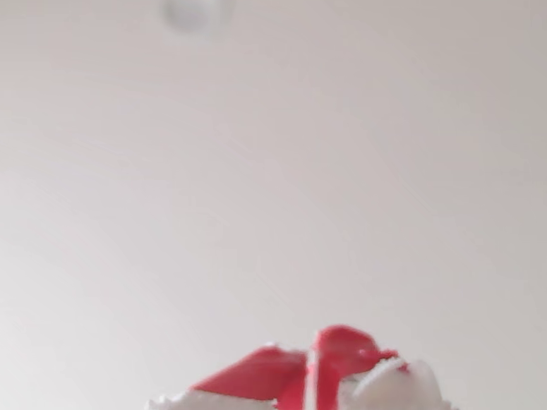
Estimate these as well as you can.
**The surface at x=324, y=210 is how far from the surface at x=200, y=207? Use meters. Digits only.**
0.21

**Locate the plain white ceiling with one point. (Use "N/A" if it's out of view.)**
x=409, y=185

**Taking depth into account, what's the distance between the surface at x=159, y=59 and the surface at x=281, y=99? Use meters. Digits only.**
0.23

